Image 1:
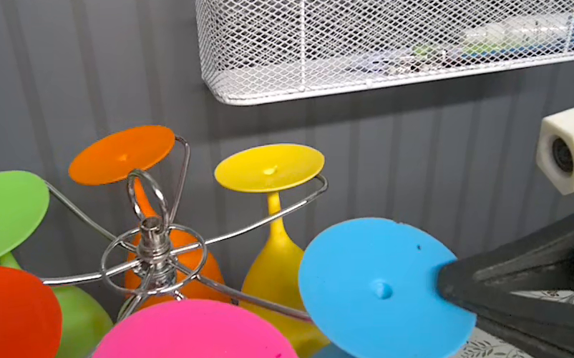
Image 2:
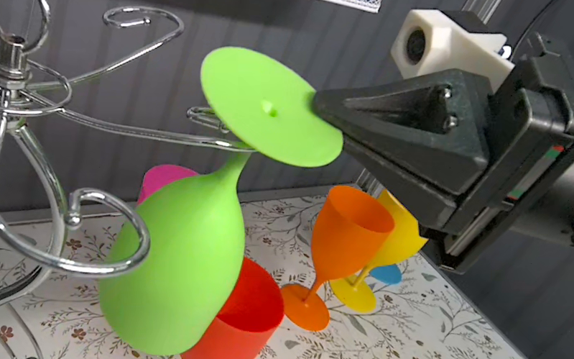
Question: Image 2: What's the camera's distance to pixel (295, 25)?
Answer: Around 0.705 meters

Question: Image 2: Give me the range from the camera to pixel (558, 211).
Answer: Around 0.247 meters

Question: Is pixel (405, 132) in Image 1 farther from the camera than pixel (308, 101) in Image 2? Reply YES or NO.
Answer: YES

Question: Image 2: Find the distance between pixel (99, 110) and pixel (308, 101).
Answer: Around 0.421 meters

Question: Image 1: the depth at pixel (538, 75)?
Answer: Around 0.641 meters

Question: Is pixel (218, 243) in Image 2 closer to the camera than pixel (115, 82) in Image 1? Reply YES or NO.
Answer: YES

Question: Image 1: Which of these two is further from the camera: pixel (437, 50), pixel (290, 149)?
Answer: Pixel (437, 50)

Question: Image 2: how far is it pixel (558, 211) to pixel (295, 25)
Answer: Around 0.519 meters

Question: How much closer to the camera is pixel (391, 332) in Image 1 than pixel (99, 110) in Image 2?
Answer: 0.392 meters

